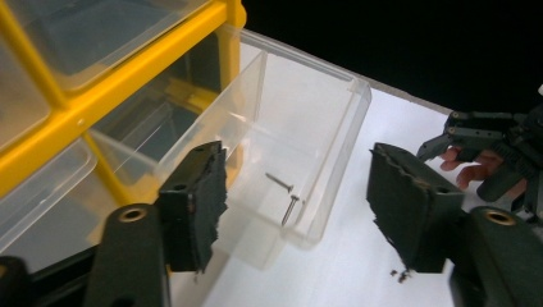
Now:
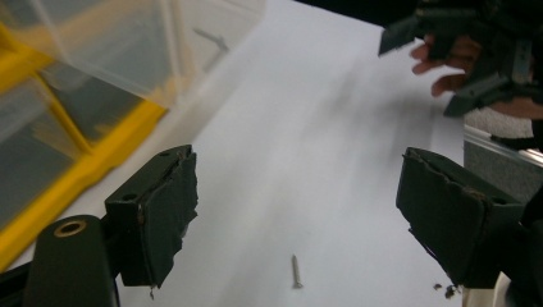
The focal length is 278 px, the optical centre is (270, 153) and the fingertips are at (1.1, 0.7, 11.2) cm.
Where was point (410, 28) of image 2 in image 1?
[444, 146]
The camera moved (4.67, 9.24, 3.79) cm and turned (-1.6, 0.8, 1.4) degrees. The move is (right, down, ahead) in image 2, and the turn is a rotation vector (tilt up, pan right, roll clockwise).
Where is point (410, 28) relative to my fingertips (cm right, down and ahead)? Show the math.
In image 1: (444, 146)
Lens distortion: small
Without the rotation = (444, 146) rotated by (1.6, -0.8, -1.4) degrees = (439, 134)
Shift in y = 134 - 28 = 106 px
Pixels from centre = 134 - 153 = -19 px
Depth = (focal length * move down - pixels from centre * move ahead) / shift = (278 * 9.24 - (-19) * 3.79) / 106 = (2568.72 - (-72.01)) / 106 = 2640.73 / 106 = 24.9 cm
Right of the camera: about 12.7 cm
Down from the camera: about -11.3 cm
From the fingertips = (right, down, depth) - fingertips = (12.7, -11.3, 24.9) - (1.1, 0.7, 11.2) = (11.6, -12.0, 13.7) cm
Between the fingers? no
